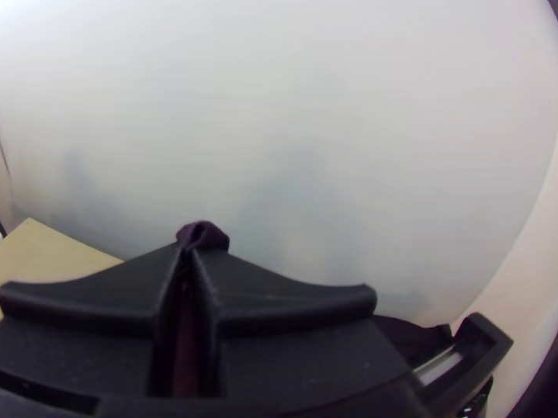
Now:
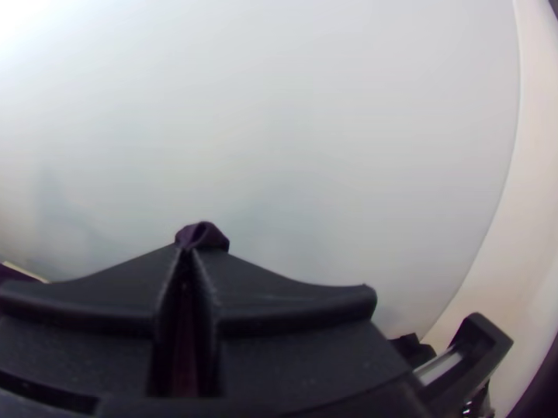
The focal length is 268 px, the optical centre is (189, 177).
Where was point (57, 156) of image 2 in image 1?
[90, 104]
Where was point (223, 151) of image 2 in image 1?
[279, 105]
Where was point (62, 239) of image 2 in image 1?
[90, 194]
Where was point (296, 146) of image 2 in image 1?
[356, 108]
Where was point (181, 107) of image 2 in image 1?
[235, 54]
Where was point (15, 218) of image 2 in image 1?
[40, 171]
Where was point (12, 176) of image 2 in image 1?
[40, 127]
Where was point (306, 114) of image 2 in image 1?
[369, 75]
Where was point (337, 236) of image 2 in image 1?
[386, 212]
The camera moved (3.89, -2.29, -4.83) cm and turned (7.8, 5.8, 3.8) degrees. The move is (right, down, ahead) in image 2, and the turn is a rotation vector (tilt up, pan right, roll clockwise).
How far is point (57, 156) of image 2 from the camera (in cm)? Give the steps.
In image 1: (90, 104)
Lens distortion: too large to triangulate
Estimated depth ~ 65.6 cm
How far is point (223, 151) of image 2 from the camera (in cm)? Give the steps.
In image 1: (279, 105)
Lens distortion: too large to triangulate
Estimated depth ~ 51.7 cm
